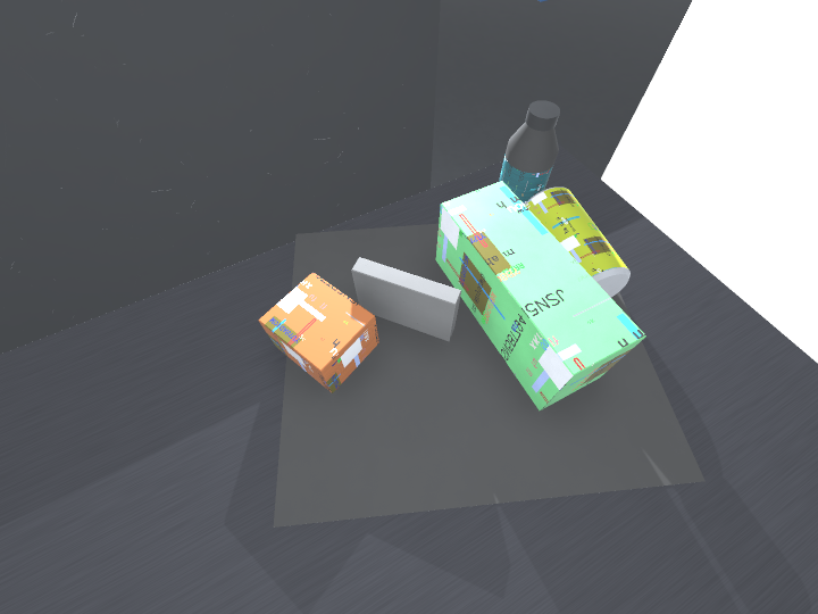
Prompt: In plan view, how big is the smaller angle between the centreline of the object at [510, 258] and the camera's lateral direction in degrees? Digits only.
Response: 63

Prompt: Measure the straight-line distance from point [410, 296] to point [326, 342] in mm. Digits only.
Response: 84

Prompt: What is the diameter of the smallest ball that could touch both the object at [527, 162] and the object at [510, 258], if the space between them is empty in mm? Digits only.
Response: 34

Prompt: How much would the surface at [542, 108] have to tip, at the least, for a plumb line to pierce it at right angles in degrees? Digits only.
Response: 0

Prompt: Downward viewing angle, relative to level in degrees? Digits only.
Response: 58

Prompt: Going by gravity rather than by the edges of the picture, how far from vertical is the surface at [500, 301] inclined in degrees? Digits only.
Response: 0

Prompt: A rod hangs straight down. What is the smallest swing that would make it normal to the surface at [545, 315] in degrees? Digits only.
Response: 0

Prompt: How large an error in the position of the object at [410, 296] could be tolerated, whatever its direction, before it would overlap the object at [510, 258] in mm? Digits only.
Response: 26

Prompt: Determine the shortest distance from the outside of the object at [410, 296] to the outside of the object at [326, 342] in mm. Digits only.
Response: 17

